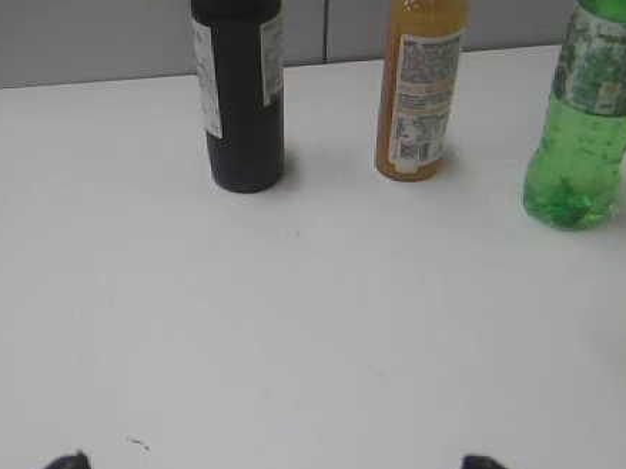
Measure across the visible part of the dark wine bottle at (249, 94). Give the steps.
Actual span ≈ 5.7 cm
Edge pixels: (202, 97), (283, 93)
Span in pixels = √((283 - 202)² + (97 - 93)²) = 81 px
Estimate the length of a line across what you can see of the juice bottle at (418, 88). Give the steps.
Actual span ≈ 4.8 cm
Edge pixels: (383, 84), (452, 93)
Span in pixels = √((452 - 383)² + (93 - 84)²) = 70 px
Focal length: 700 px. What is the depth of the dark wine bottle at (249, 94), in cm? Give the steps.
Distance from the camera = focal length × actual span / span in pixels = 700 × 5.7 / 81 = 49.3 cm
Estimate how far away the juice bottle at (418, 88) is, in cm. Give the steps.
Distance from the camera = focal length × actual span / span in pixels = 700 × 4.8 / 70 = 48.0 cm
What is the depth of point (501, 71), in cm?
64.4
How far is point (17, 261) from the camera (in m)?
0.493
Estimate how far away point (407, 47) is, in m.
0.461
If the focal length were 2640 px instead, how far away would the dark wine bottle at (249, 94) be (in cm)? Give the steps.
Distance from the camera = focal length × actual span / span in pixels = 2640 × 5.7 / 81 = 185.8 cm
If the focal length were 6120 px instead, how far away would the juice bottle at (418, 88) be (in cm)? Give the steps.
Distance from the camera = focal length × actual span / span in pixels = 6120 × 4.8 / 70 = 419.7 cm
